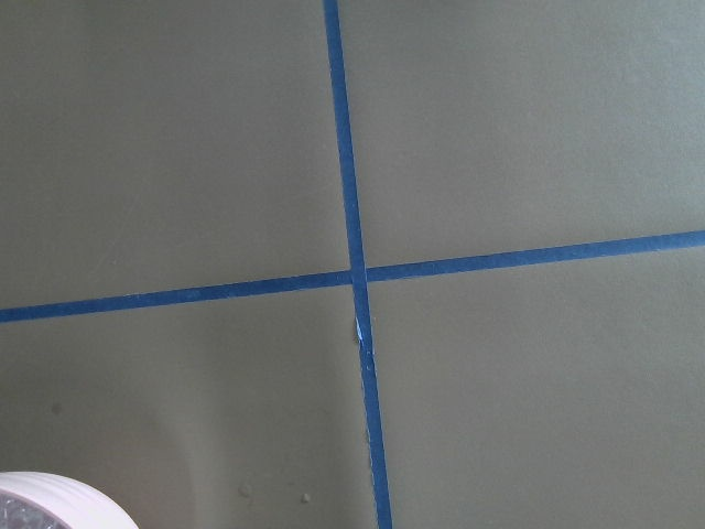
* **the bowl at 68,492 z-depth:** 0.296 meters.
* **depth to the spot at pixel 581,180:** 0.350 meters.
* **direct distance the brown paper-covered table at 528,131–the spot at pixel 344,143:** 0.128 meters.
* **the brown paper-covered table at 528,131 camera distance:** 0.354 meters.
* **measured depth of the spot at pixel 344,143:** 0.364 meters.
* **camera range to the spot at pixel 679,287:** 0.342 meters.
